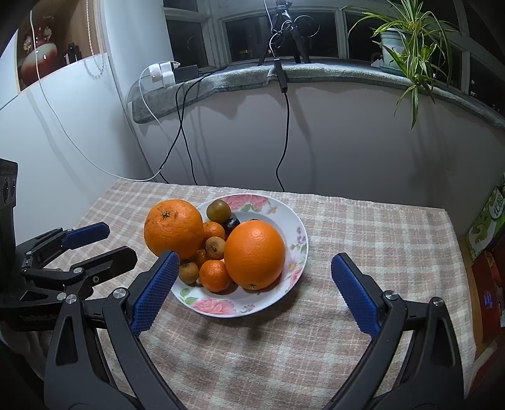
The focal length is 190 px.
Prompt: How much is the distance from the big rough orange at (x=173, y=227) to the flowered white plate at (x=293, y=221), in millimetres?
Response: 144 millimetres or so.

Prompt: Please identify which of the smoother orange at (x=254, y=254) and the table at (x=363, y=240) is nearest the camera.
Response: The smoother orange, it seems.

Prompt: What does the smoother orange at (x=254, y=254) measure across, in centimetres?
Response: Best guess: 6.1 centimetres.

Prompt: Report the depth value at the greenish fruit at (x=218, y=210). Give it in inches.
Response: About 10.1 inches from the camera.

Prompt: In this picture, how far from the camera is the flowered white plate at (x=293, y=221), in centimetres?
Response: Somewhere near 24.1 centimetres.

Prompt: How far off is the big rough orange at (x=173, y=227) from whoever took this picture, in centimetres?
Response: I'd say 19.0 centimetres.

